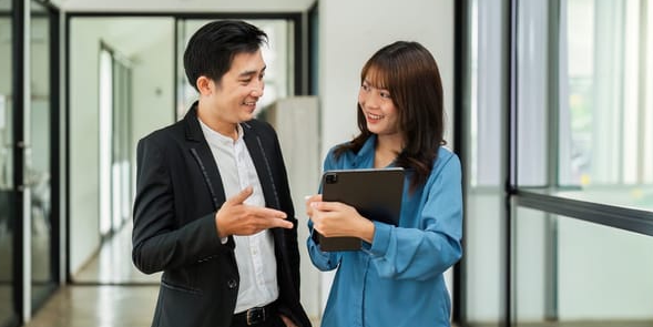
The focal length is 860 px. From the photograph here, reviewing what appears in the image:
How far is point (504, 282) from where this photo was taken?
15.4 ft

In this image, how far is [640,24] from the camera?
323cm

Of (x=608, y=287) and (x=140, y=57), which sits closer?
(x=608, y=287)

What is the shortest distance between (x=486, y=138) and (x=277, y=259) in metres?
3.25

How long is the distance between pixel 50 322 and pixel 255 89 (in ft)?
14.6

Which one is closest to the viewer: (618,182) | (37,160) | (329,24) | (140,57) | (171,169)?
(171,169)

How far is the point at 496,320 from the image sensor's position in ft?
16.0

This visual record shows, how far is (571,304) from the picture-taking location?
154 inches

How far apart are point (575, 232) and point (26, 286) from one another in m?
3.73

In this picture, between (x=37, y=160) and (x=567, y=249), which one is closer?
(x=567, y=249)

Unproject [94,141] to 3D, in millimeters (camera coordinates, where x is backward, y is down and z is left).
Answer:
(-8020, -207, 2162)

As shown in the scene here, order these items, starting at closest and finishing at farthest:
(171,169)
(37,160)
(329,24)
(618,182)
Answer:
(171,169), (618,182), (329,24), (37,160)

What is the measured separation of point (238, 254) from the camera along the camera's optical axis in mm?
1959

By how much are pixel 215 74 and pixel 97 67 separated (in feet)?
22.1

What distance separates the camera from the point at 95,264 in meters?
8.24

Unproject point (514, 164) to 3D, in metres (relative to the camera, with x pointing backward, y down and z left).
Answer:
(-4.60, 0.01, -1.01)

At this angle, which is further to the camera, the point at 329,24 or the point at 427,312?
the point at 329,24

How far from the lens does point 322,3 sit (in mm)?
5658

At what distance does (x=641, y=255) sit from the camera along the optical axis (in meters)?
3.21

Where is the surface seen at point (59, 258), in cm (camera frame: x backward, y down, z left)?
(-717, 80, 223)

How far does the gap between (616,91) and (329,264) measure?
1920mm

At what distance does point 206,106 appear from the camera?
6.43 ft

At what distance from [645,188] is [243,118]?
1869 millimetres
